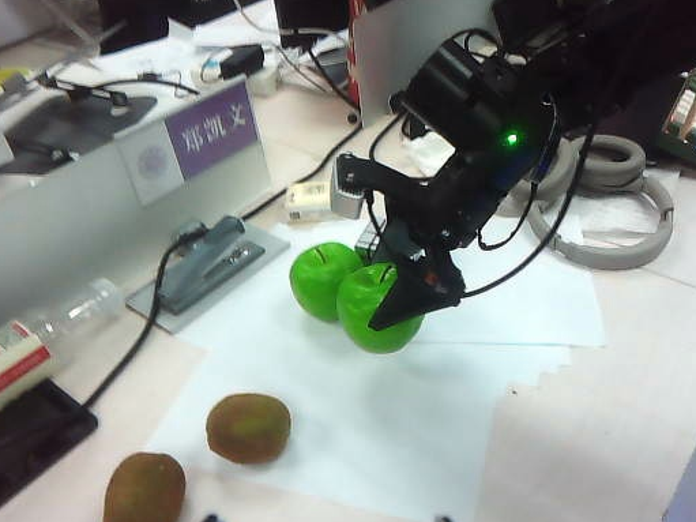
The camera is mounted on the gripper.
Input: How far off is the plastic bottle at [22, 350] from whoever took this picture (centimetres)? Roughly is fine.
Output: Roughly 60 centimetres.
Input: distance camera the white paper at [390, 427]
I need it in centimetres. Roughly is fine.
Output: That's 55 centimetres.
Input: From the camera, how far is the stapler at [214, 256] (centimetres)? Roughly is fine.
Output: 71 centimetres from the camera.
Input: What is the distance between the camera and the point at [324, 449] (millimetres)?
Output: 543 millimetres or so.
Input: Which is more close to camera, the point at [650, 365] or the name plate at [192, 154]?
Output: The point at [650, 365] is nearer the lens.
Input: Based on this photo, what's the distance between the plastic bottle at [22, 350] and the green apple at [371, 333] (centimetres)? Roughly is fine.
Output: Just about 33 centimetres.
